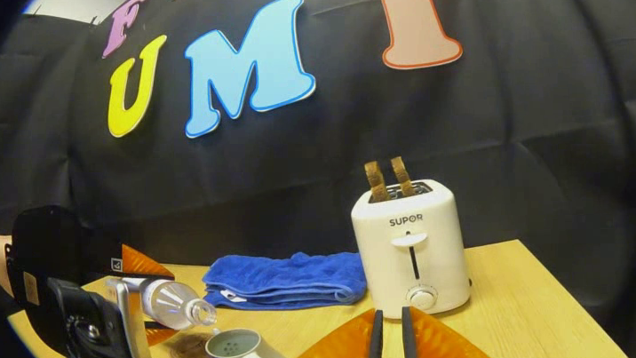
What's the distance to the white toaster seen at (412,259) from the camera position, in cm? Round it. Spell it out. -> twenty-eight centimetres
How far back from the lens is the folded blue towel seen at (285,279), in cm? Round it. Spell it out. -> forty-five centimetres
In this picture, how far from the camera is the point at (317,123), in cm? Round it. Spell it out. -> fifty-four centimetres
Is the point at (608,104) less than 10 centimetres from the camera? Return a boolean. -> false
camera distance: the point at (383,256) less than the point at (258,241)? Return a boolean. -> true
